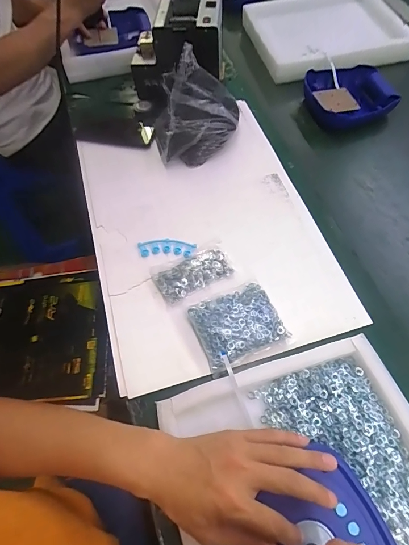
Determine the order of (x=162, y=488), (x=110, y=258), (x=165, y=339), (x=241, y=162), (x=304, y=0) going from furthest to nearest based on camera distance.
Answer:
(x=304, y=0) → (x=241, y=162) → (x=110, y=258) → (x=165, y=339) → (x=162, y=488)

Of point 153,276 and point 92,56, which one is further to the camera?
point 92,56

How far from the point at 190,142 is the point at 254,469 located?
1.810ft

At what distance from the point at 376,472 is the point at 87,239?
162.5 cm

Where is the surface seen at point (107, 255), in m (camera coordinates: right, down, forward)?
(-0.170, -0.029, 0.584)

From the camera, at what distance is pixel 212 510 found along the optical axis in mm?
294

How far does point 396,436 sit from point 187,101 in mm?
622

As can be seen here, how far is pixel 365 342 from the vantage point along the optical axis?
1.406 ft

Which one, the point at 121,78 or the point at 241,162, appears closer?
the point at 241,162

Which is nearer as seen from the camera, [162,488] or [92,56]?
[162,488]

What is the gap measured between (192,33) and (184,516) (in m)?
0.770

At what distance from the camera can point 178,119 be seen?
649 millimetres

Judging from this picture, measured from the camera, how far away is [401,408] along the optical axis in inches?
15.56

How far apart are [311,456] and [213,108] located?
591 mm

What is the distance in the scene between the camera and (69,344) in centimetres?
88.2

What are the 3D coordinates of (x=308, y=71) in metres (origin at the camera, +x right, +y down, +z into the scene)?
(0.223, -0.431, 0.729)

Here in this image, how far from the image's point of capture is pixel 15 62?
71.1 centimetres

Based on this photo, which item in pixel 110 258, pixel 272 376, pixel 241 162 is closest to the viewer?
pixel 272 376

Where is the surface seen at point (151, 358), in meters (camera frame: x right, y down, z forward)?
(-0.077, 0.127, 0.483)

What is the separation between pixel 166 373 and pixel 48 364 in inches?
21.51

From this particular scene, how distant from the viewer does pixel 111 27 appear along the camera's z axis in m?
0.940

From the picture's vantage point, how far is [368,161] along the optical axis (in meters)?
0.642

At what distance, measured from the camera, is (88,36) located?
899mm
